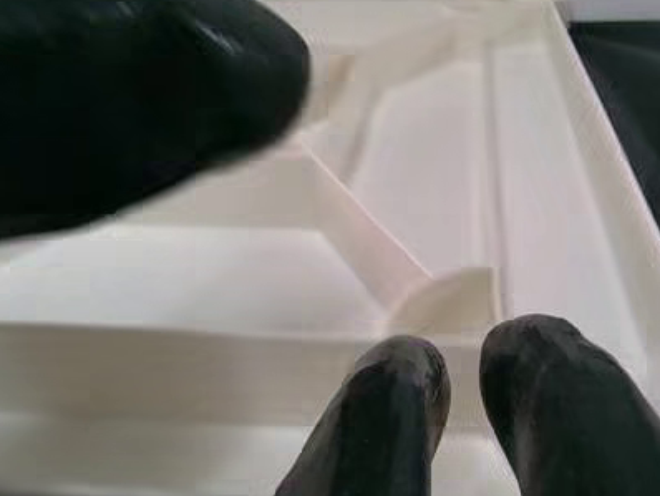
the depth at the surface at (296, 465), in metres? 0.070 m.
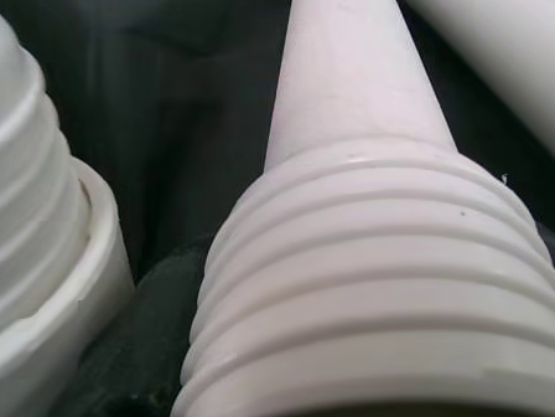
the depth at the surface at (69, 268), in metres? 0.070 m.
